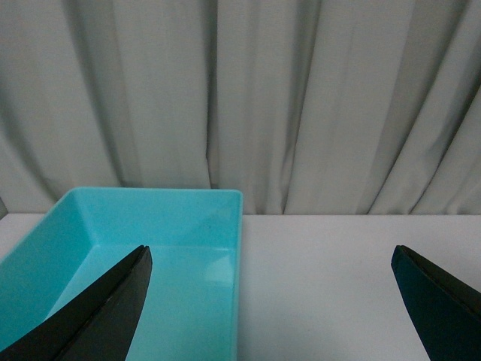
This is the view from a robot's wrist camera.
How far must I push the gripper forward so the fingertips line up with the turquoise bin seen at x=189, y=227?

Approx. 274mm

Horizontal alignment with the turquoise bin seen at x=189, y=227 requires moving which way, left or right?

Left

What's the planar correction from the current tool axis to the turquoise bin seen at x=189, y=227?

Left by 83mm / down by 206mm

